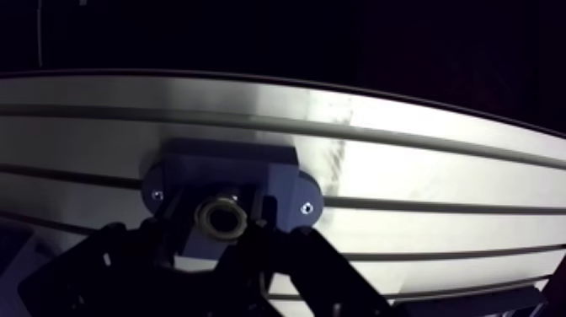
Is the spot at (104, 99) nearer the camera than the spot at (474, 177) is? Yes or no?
Yes

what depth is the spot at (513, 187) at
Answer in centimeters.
21.9

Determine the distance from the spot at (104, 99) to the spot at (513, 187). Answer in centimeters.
31.4

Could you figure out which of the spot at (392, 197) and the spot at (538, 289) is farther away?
spot at (538, 289)

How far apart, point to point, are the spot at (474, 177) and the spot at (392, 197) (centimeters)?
6.9

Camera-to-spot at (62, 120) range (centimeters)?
18.0

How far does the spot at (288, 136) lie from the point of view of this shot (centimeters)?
19.3

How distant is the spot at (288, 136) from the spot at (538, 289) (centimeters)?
36.8

